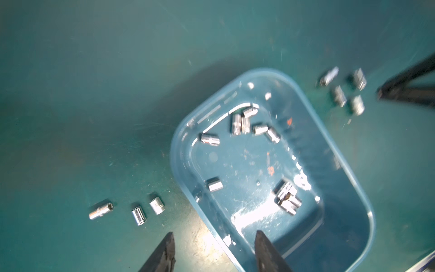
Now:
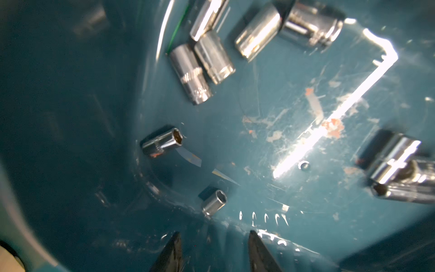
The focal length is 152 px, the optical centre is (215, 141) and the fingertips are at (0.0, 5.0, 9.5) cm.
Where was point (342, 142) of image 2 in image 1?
[272, 178]
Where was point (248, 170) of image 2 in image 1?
[236, 173]
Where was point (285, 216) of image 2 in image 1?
[240, 205]
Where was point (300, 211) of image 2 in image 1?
[248, 206]
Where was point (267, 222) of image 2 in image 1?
[232, 205]
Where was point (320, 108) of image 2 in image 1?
[269, 161]
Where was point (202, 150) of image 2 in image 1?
[221, 153]
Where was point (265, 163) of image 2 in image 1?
[244, 173]
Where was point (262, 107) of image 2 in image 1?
[252, 149]
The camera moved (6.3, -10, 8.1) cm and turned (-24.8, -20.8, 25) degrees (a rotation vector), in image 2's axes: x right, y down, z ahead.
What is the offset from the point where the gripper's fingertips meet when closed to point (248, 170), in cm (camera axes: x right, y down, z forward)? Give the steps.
Match in image 1: (236, 173)
Lens distortion: small
Corrected for the turn = (236, 173) rotated by (24.8, 20.8, -25) degrees = (297, 80)
Shift in y = 80 - 170 = -90 px
Pixels from centre = 80 - 141 = -61 px
Depth = (focal length · move down - pixels from centre · move ahead) / shift = (152 · (-10) - (-61) · 8.1) / (-90) = (-1520 - (-494.1)) / (-90) = -1025.9 / (-90) = 11.4 cm
Right of the camera = (x - centre x) · depth / focal length = (248 - 215) · 11.4 / 152 = 2.5 cm
Down from the camera = (y - centre y) · depth / focal length = (170 - 141) · 11.4 / 152 = 2.2 cm
Offset = (right, down, depth) - fingertips = (2.5, 2.2, 11.4) - (0.0, 5.0, 9.5) = (2.5, -2.8, 1.9) cm
Would the fingertips close on that exact spot? no
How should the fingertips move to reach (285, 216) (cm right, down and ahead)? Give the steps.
Match in image 1: (240, 205)
Lens distortion: small
Corrected for the turn = (240, 205) rotated by (24.8, 20.8, -25) degrees = (312, 111)
Shift in y = 111 - 216 = -105 px
Pixels from centre = 111 - 141 = -30 px
Depth = (focal length · move down - pixels from centre · move ahead) / shift = (152 · (-10) - (-30) · 8.1) / (-105) = (-1520 - (-243)) / (-105) = -1277 / (-105) = 12.2 cm
Right of the camera ≈ 5.6 cm
Down from the camera ≈ 5.6 cm
Offset = (right, down, depth) - fingertips = (5.6, 5.6, 12.2) - (0.0, 5.0, 9.5) = (5.6, 0.6, 2.7) cm
Would the fingertips close on that exact spot? no
